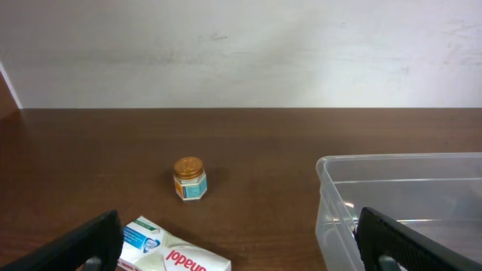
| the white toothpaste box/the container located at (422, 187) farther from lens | The container. |
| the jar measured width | 4 cm. |
